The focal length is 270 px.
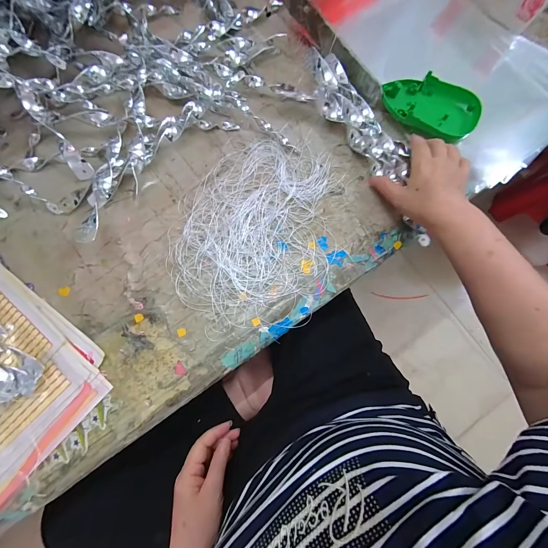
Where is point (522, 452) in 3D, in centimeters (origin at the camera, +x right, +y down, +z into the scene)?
(17.1, 12.2, 18.4)

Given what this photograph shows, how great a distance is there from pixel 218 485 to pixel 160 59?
1.967 feet

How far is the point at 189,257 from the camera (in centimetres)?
37.7

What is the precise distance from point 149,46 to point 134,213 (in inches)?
10.40

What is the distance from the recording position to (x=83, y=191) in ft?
1.27

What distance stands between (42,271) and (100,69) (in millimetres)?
319

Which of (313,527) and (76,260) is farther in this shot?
(76,260)

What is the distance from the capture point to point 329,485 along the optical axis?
0.643 feet

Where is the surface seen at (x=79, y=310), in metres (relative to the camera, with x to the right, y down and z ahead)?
(-0.265, 0.049, 0.366)

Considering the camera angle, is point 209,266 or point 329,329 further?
point 329,329

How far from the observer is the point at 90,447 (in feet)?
1.09

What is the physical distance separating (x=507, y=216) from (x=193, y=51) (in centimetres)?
118.1

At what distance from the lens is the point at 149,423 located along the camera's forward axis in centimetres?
33.8

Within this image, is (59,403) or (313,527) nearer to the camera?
(313,527)

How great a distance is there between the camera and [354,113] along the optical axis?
39.5cm

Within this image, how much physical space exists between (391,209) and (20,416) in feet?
1.81

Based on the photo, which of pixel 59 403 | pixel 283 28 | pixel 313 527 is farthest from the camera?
pixel 283 28

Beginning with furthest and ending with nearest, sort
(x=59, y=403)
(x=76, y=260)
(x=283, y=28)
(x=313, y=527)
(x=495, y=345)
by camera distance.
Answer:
(x=283, y=28), (x=76, y=260), (x=59, y=403), (x=495, y=345), (x=313, y=527)

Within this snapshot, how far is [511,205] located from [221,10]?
1.14 metres

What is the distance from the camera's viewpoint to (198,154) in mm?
414

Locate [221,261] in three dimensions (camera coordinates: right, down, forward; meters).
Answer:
(-0.074, -0.017, 0.374)

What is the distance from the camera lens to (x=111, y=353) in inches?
13.95

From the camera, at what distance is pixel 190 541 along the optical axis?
0.28 m
